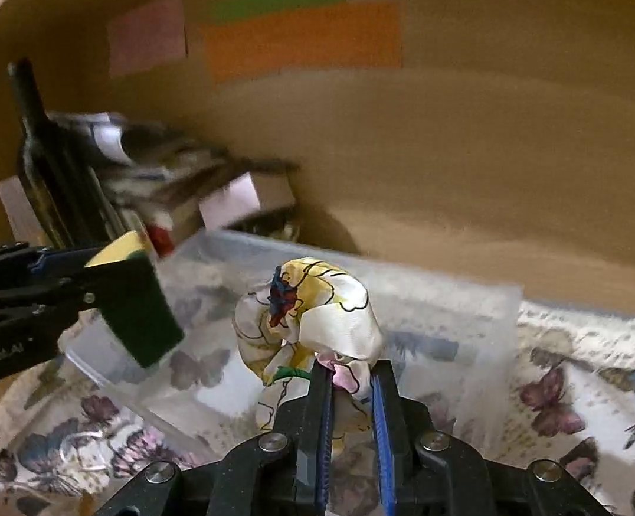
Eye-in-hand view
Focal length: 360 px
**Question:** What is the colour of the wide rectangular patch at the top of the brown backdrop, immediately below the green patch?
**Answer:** Orange

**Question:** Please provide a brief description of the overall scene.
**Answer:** A black gripper in the foreground holds a crumpled, patterned piece of fabric above a translucent plastic container, while a second gripper at the left holds another item. The container rests on a printed cloth with a lace-like border. Behind it are a brown backdrop with coloured paper patches, a dark glass vessel and a cluttered pile of papers and boxes.

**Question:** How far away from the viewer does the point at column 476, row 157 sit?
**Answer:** I'd say 11.7 inches.

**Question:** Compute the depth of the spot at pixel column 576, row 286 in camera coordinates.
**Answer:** It's roughly 12.1 inches from the lens.

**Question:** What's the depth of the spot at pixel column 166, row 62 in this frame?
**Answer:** Somewhere near 14.4 inches.

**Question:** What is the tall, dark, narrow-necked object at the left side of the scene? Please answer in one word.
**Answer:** Bottle

